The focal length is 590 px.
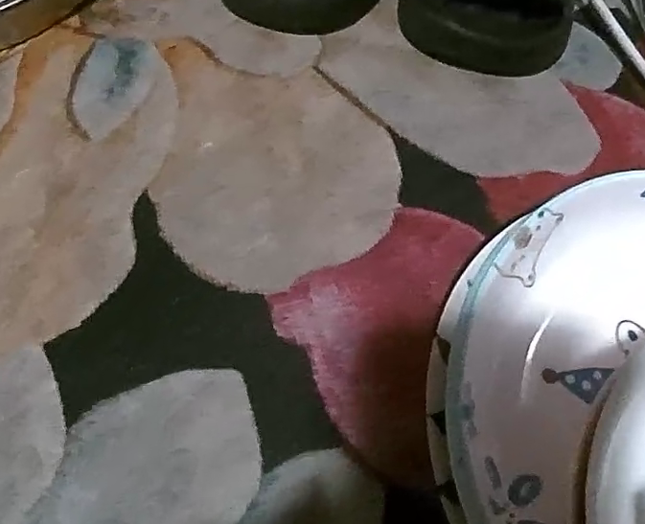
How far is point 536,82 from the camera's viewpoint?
296mm

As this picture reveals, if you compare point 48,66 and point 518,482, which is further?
point 48,66

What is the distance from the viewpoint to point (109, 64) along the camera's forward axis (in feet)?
0.93

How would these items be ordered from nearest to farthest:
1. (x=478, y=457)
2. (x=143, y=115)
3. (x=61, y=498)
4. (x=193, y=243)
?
1. (x=478, y=457)
2. (x=61, y=498)
3. (x=193, y=243)
4. (x=143, y=115)

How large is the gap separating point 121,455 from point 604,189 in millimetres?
193

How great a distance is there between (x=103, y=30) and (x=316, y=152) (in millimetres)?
153

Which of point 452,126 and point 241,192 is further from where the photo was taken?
point 452,126

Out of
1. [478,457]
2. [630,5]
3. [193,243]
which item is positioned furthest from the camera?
[630,5]

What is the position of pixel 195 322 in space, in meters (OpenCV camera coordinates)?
(-0.048, 0.021, 0.219)

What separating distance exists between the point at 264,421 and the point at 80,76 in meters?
0.20

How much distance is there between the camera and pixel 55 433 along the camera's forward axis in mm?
196

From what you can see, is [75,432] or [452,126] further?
[452,126]

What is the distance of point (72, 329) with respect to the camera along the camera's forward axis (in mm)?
215

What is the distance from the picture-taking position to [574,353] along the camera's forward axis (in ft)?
0.62

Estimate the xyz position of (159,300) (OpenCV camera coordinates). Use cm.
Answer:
(-6.3, 1.2, 22.2)

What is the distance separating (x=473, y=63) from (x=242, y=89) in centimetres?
11.6

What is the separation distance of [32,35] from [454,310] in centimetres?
28.3

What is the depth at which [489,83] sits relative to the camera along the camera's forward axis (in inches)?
11.45

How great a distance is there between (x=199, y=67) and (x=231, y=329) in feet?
0.47

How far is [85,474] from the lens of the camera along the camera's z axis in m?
0.19

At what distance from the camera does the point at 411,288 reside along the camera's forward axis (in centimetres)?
23.0

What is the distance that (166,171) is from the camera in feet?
0.82

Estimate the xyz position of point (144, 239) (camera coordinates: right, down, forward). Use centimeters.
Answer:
(-7.3, -1.1, 23.5)
